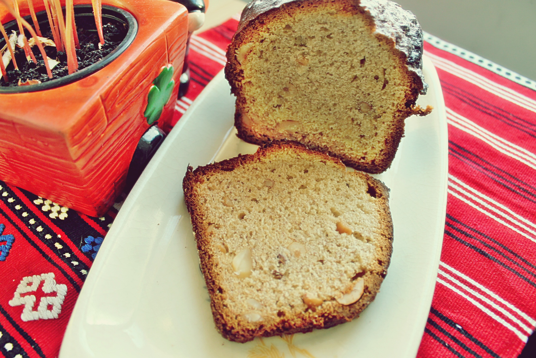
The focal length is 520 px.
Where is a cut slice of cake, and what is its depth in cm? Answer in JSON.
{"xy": [287, 239], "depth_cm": 24.6}
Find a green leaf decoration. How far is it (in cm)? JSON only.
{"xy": [159, 94], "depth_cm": 26.6}
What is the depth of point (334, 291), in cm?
23.2
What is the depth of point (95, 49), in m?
0.245
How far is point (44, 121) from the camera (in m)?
0.206
